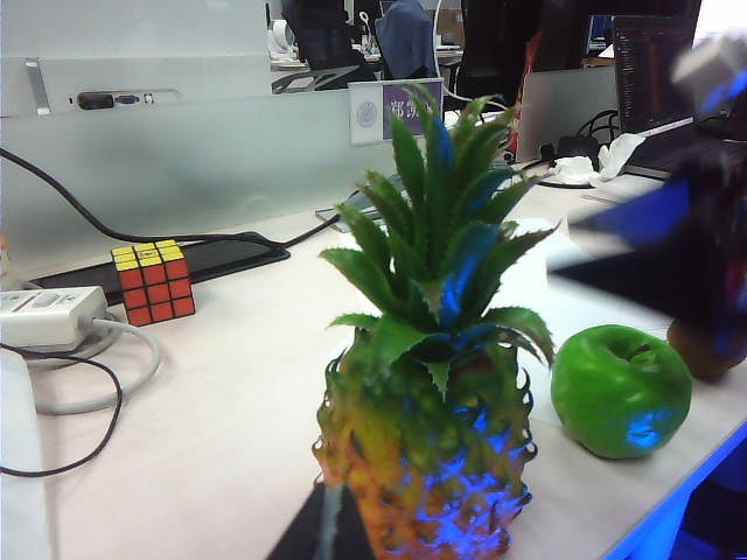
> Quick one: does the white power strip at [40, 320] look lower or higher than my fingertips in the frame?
Higher
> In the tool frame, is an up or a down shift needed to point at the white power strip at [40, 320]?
Down
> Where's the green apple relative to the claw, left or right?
Right
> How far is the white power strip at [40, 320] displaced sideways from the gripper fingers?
Left by 10.2 inches
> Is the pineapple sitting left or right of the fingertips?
Right
